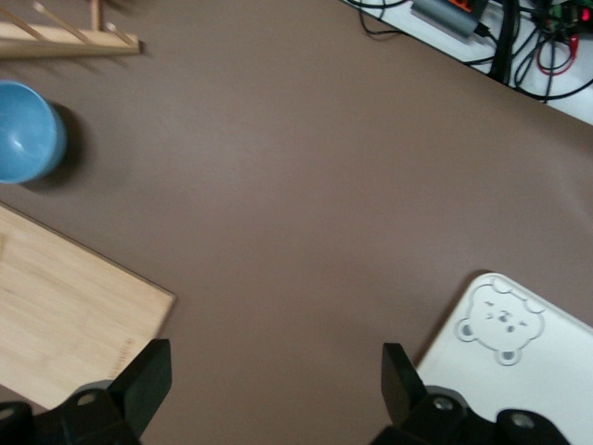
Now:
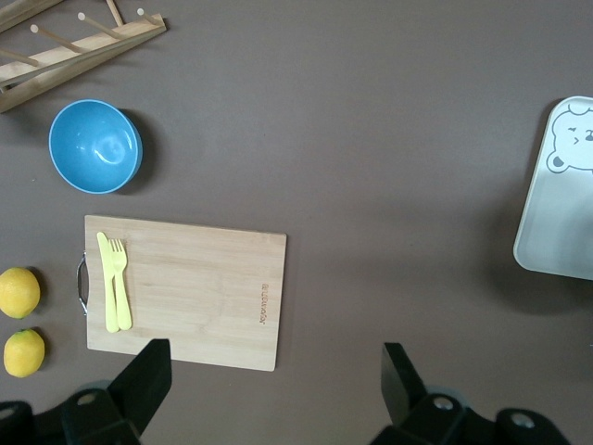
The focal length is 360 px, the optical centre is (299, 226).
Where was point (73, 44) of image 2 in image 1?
[32, 27]
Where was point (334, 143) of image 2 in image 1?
[257, 224]
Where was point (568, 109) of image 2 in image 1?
[491, 283]
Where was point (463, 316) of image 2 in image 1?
out of view
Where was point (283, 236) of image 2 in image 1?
[169, 297]
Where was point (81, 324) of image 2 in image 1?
out of view
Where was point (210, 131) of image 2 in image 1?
[141, 163]
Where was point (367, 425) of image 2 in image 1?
out of view
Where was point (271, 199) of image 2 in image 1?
[173, 254]
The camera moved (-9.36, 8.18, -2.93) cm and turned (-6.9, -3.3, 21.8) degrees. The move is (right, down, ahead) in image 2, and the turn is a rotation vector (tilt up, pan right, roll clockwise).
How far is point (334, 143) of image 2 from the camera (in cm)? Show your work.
In image 1: (257, 224)
Lens distortion: small
Without the rotation = (257, 224) rotated by (6.9, 3.3, -21.8) degrees = (271, 193)
Parallax in x = 271 - 334 = -63 px
Pixels from centre = 271 - 299 = -28 px
Depth = (focal length * move right - pixels from centre * move ahead) / parallax = (360 * (-9.36) - (-28) * (-2.93)) / (-63) = (-3369.6 - 82.04) / (-63) = -3451.64 / (-63) = 54.8 cm
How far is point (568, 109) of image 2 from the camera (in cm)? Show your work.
In image 1: (491, 283)
Lens distortion: small
Without the rotation = (491, 283) rotated by (6.9, 3.3, -21.8) degrees = (518, 160)
Parallax in y = 160 - 109 = 51 px
Pixels from centre = 160 - 226 = -66 px
Depth = (focal length * move down - pixels from centre * move ahead) / parallax = (360 * 8.18 - (-66) * (-2.93)) / 51 = (2944.8 - 193.38) / 51 = 2751.42 / 51 = 53.9 cm
